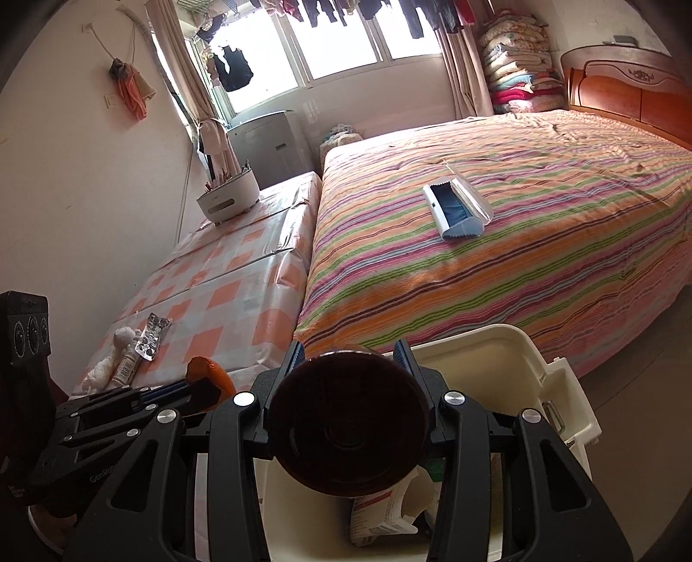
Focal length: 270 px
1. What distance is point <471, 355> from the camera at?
Approx. 19 cm.
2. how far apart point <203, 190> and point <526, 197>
Approx. 167 cm.
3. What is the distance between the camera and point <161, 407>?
Approx. 11 cm.
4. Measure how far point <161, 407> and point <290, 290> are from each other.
Approx. 26 cm.
